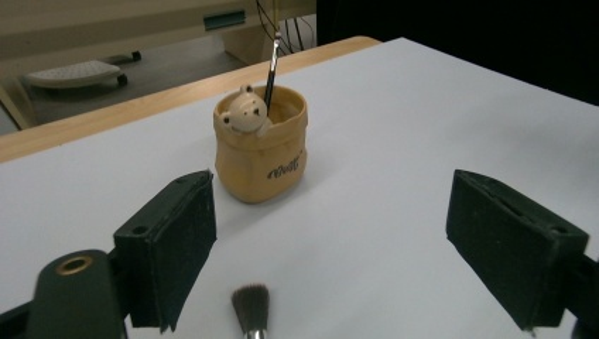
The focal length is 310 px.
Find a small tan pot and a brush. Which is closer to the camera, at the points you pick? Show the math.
Small tan pot: at (260, 161), depth ≈ 24.4 cm
Brush: at (250, 298), depth ≈ 19.7 cm
Depths: 19.7 < 24.4
Closer: brush
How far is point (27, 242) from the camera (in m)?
0.24
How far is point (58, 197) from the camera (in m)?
0.28
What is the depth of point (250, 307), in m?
0.19
